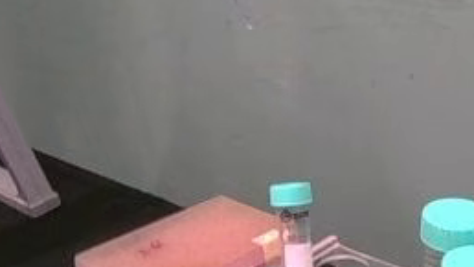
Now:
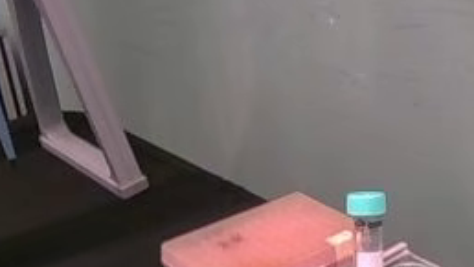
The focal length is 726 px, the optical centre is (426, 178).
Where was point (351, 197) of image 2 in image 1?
[275, 189]
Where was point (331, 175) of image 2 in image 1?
[258, 187]
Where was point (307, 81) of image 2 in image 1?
[227, 91]
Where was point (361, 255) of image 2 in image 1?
[288, 247]
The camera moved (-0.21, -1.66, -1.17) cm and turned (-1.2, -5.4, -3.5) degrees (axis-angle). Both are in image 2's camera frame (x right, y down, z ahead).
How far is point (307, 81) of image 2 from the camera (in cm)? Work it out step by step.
Same point in image 1: (227, 91)
Lens distortion: small
Without the rotation = (227, 91) rotated by (1.2, 5.4, 3.5) degrees = (304, 68)
Disparity in y = 68 - 81 = -13 px
Pixels from centre = 68 - 178 = -110 px
Depth = (focal length * move down - pixels from centre * move ahead) / disparity = (726 * (-1.66) - (-110) * (-1.17)) / (-13) = (-1205.16 - 128.7) / (-13) = -1333.86 / (-13) = 102.6 cm
